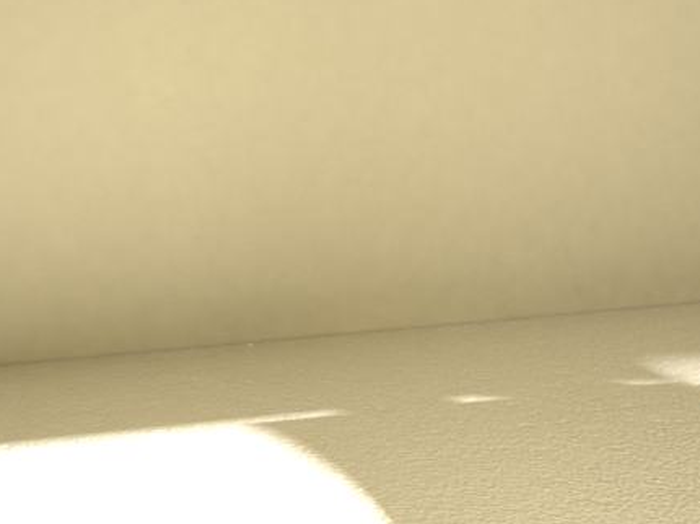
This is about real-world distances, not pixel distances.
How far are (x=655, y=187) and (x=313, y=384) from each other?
1.89 m

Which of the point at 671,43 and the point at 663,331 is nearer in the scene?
the point at 663,331

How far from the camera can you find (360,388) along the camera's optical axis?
4954 mm

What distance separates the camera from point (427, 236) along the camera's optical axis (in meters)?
5.91

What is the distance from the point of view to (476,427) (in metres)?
4.39

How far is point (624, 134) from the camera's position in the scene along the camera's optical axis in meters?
6.03

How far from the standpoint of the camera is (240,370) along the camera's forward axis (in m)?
5.32

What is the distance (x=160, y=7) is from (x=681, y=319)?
2.40m

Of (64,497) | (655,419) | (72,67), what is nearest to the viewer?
(64,497)

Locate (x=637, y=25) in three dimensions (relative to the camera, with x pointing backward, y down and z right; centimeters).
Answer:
(-598, -96, 116)

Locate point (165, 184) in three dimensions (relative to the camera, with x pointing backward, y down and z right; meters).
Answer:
(-5.66, -0.30, -0.73)

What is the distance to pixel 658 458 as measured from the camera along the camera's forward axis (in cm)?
399

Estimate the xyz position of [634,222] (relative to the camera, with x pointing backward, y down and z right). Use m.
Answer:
(-6.09, -0.16, 1.17)

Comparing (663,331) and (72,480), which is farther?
(663,331)

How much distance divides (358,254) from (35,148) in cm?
136

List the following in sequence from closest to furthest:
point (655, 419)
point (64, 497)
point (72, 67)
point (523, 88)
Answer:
point (64, 497) < point (655, 419) < point (72, 67) < point (523, 88)

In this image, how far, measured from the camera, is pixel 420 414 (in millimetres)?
4568

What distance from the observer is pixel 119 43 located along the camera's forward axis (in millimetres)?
5545

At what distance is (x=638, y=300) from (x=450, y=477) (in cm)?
247

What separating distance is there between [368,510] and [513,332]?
2234 millimetres

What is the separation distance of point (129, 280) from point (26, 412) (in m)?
0.98

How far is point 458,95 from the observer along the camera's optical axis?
5860 mm

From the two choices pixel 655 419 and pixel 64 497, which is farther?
pixel 655 419
